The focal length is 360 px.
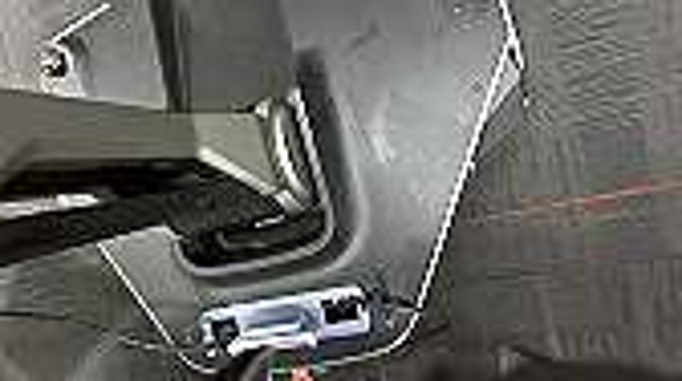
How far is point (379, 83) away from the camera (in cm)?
39.7

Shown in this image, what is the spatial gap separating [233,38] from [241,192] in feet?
0.895

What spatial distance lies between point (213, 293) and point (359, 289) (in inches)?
7.70

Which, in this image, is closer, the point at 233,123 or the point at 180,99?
the point at 233,123

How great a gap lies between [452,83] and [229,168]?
0.807 ft

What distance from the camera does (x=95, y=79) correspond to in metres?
0.525

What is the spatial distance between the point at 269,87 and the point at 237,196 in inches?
7.61

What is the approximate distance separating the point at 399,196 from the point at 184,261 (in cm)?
27.4

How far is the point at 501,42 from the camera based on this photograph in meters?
0.361

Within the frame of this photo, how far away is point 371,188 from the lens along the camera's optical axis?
40.0 cm

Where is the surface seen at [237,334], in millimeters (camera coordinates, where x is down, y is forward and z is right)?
(177, 443, -118)

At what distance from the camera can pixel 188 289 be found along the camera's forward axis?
47.1 cm

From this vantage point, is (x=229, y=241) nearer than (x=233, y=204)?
No

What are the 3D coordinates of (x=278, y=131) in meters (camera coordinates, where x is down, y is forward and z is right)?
(-0.062, 0.355, -0.053)

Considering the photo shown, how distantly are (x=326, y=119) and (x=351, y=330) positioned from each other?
244 mm

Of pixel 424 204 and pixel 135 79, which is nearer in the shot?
pixel 424 204

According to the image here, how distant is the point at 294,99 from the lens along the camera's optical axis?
39.6 centimetres

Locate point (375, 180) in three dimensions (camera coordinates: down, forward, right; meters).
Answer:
(-0.015, 0.398, 0.050)

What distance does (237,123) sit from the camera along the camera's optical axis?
33.0cm

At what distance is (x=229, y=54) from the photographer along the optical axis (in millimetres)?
491

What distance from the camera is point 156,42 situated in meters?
0.493
